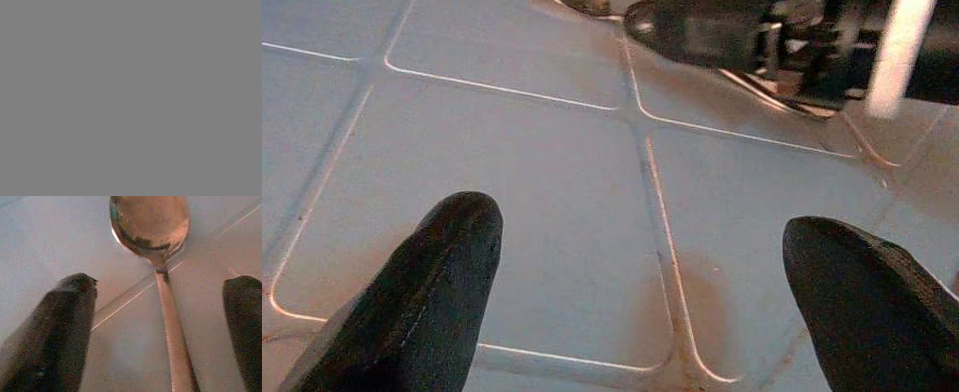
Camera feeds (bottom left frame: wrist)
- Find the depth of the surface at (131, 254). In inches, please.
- 5.6 in or so.
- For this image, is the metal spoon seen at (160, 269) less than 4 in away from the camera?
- no
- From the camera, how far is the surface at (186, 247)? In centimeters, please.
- Maybe 14.4 cm.
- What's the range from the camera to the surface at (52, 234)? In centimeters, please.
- Around 16.0 cm.
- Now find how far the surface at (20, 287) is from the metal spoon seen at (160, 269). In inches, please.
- Just about 2.7 in.
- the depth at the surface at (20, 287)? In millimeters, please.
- The depth is 136 mm.
